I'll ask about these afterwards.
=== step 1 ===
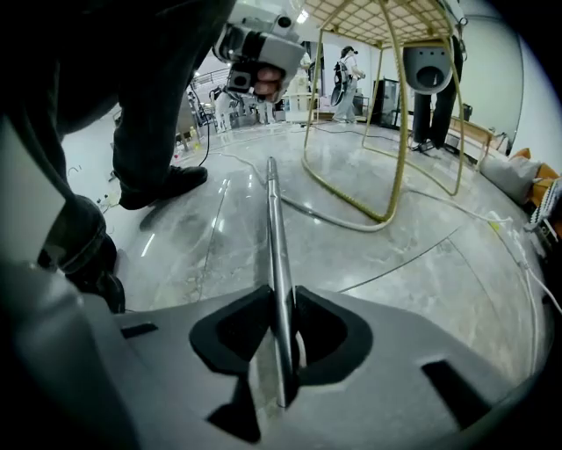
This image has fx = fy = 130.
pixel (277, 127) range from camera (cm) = 151
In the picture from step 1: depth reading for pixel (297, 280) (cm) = 15
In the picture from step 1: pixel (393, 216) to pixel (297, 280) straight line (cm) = 21
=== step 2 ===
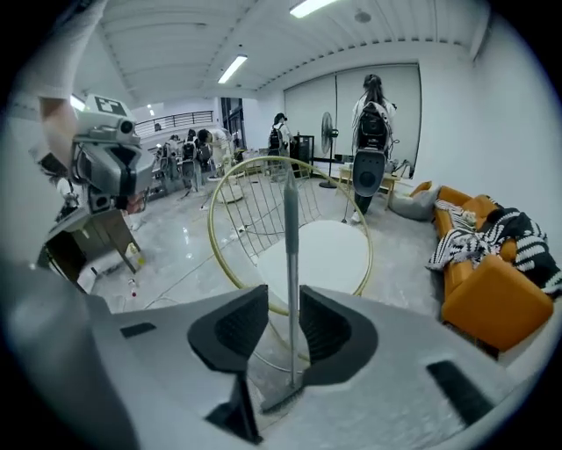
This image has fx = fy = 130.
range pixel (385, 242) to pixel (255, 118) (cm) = 537
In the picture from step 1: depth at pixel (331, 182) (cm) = 31
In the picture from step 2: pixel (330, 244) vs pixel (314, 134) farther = pixel (314, 134)
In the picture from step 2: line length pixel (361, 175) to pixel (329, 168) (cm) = 153
